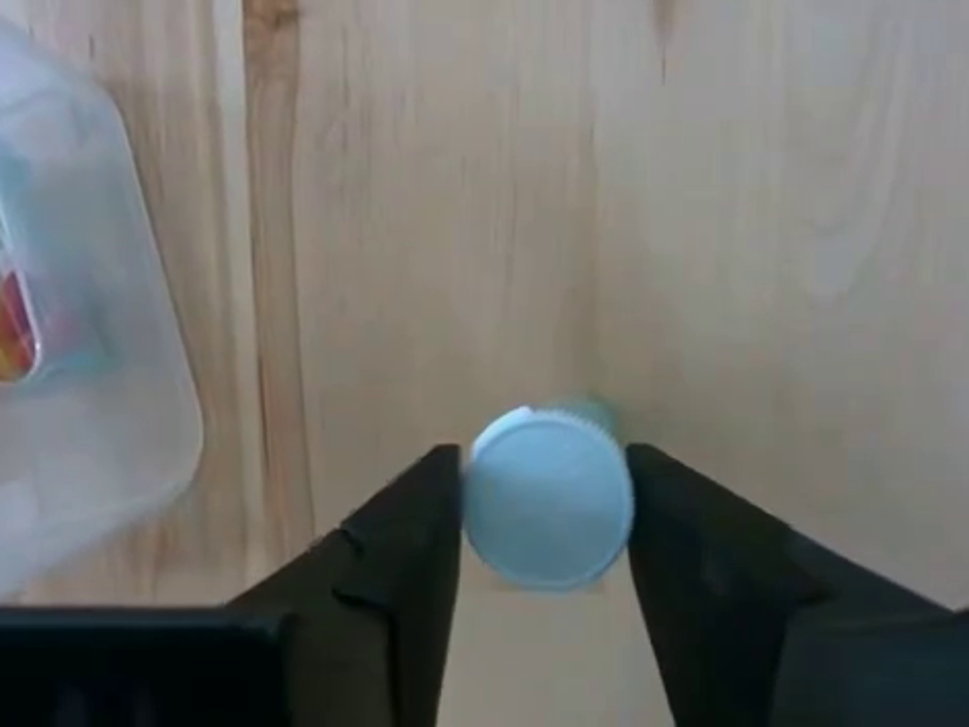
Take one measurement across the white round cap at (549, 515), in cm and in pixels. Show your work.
Physical span ≈ 2.6 cm
Edges: (549, 407), (549, 590)
Apparent span = 590 − 407 = 183 px
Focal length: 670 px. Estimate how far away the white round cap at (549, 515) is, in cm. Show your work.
Distance = focal length × physical span ÷ apparent span = 670 × 2.6 ÷ 183 = 9.5 cm
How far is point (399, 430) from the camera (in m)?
0.17
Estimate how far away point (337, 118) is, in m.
0.17
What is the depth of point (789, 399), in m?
0.15
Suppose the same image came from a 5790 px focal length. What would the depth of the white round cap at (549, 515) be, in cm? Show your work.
Distance = focal length × physical span ÷ apparent span = 5790 × 2.6 ÷ 183 = 82.3 cm
